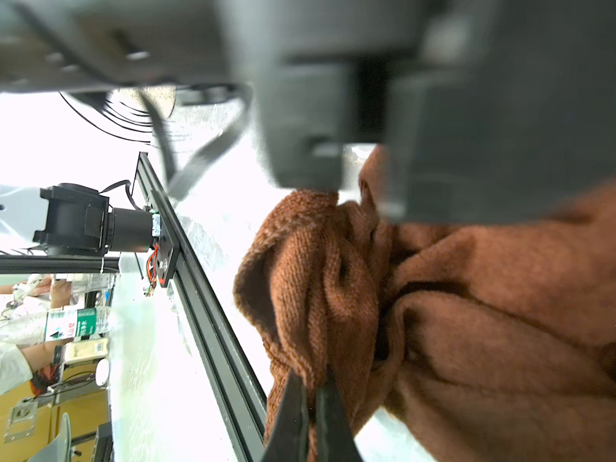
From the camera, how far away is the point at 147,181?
0.548m

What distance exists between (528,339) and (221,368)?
23.8 centimetres

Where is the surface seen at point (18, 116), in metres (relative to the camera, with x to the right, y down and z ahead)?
(-0.560, -0.207, 0.504)

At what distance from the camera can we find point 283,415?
2.93 inches

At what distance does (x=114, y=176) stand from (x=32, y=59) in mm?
713

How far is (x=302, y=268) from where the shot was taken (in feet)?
0.280

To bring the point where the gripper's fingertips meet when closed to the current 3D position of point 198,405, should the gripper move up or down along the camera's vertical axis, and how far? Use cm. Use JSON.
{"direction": "down", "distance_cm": 11.5}

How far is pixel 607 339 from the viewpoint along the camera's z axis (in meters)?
0.070

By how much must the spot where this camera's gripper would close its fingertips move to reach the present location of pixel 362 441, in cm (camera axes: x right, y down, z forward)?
(2.6, 4.8, 3.5)

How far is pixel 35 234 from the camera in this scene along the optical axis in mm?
299

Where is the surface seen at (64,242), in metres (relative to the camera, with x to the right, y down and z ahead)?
(-0.302, 0.013, 0.323)

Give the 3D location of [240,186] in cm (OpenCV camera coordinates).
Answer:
(-6.6, -4.0, 25.0)

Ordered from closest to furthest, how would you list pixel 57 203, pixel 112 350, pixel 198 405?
pixel 198 405 → pixel 57 203 → pixel 112 350

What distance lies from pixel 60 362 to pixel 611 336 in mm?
938

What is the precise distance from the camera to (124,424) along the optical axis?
496mm

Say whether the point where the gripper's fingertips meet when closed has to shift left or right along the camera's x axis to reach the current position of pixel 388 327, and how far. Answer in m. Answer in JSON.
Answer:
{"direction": "right", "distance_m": 0.032}

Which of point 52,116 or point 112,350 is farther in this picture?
point 112,350

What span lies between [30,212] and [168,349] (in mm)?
217

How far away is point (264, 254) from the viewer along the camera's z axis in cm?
9.1

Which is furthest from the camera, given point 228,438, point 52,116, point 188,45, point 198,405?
point 52,116

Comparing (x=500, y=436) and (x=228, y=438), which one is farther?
(x=228, y=438)

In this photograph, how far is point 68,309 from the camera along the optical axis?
646mm

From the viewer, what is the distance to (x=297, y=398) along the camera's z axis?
0.079 meters

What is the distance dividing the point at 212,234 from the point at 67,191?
20.9 centimetres

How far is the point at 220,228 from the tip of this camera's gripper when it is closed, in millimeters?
210

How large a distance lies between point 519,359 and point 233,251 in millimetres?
217

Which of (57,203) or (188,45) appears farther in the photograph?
(57,203)
